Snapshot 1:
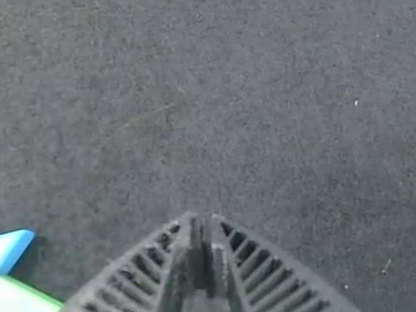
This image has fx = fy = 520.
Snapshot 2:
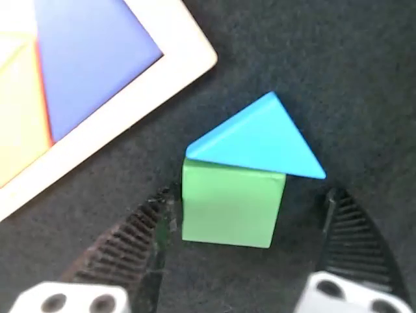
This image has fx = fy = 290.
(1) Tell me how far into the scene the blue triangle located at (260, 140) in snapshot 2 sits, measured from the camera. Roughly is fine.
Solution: about 10 cm
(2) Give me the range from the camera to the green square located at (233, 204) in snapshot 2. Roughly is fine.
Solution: about 11 cm
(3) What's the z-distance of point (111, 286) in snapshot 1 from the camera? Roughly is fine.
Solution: about 11 cm
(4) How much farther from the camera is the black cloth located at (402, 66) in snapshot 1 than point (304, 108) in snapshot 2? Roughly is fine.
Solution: 8 cm
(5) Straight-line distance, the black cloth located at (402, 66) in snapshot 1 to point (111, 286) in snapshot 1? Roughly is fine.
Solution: about 12 cm
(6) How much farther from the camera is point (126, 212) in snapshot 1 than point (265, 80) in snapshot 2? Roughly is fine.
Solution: 8 cm
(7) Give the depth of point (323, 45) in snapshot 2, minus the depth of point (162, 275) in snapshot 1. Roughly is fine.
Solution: -2 cm
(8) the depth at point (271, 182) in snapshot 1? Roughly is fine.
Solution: about 17 cm
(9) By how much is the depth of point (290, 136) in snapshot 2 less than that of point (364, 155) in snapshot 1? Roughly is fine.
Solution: 7 cm
